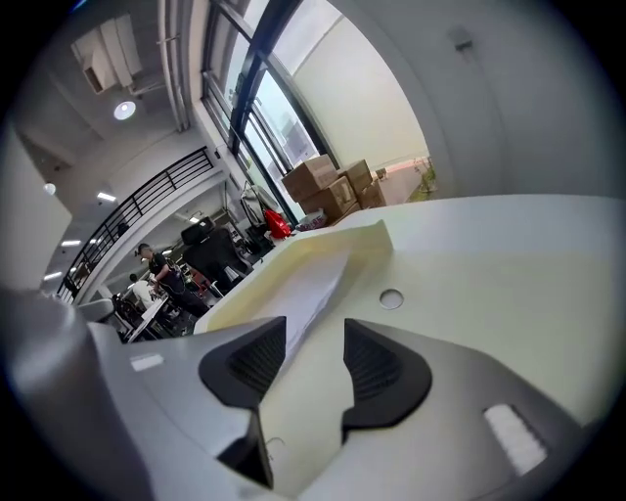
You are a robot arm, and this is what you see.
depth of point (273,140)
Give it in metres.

1.732 metres

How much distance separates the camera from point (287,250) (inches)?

11.7 inches

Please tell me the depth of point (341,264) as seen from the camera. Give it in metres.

0.246 metres

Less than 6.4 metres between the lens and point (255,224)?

yes

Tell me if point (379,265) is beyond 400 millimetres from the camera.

no

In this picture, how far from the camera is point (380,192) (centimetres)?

102.4 centimetres

